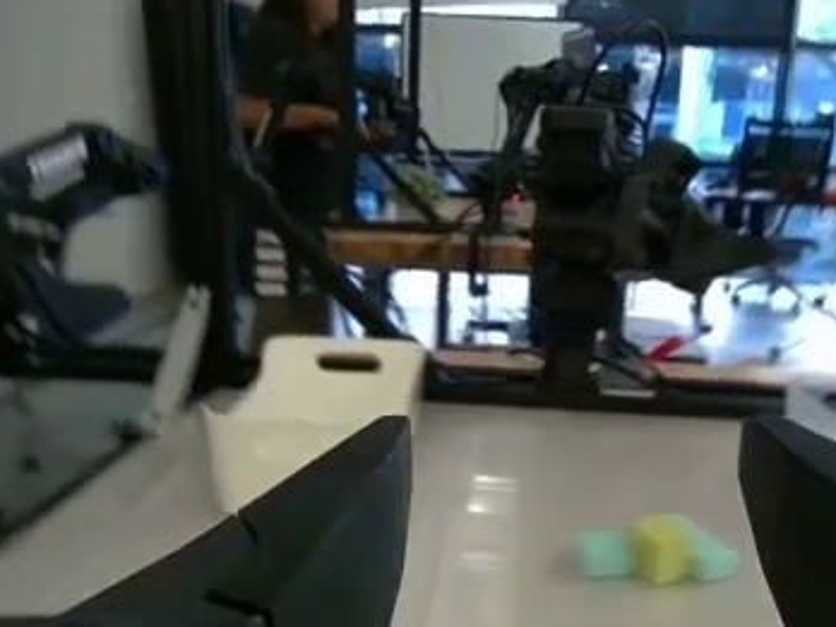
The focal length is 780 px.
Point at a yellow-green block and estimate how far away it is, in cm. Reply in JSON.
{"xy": [661, 532], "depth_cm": 49.9}
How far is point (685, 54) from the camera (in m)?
4.32
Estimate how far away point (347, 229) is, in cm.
184.1
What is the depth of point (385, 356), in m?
0.69
